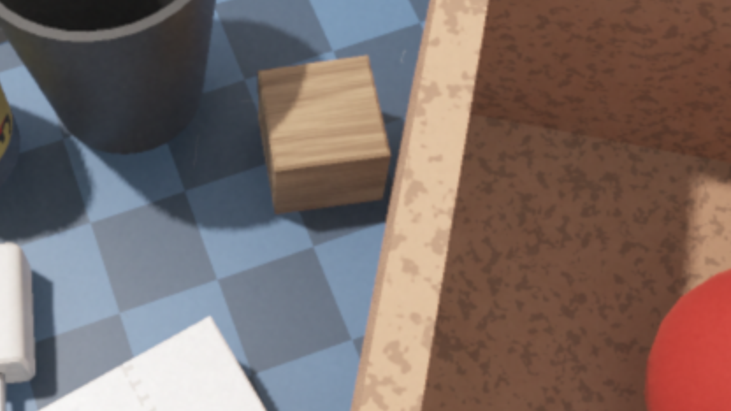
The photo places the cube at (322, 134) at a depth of 38.6 cm.
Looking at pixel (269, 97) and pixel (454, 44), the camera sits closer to pixel (454, 44).
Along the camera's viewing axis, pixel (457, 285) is 40.5 cm out.
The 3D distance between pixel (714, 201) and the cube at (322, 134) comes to 13.4 cm.
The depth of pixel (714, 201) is 42.3 cm.
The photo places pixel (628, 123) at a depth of 41.7 cm.
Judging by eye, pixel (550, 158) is 42.5 cm from the camera.
